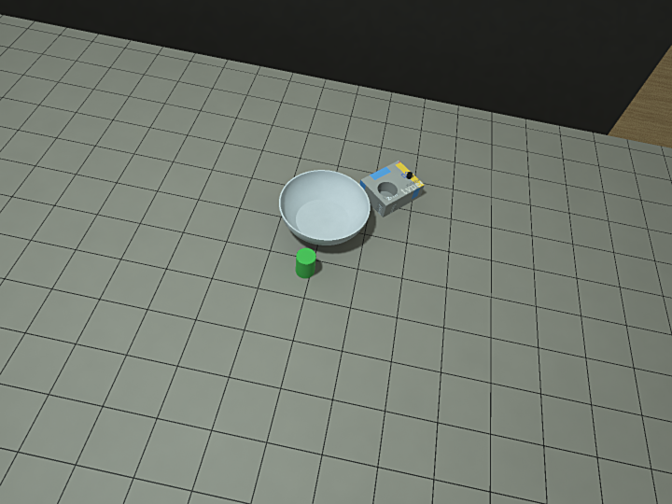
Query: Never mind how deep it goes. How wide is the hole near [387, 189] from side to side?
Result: about 0.03 meters
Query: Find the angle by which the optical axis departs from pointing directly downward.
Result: about 35°
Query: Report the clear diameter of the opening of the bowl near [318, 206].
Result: about 0.11 meters
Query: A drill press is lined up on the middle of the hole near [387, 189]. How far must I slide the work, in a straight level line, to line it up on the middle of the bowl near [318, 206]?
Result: about 0.09 meters
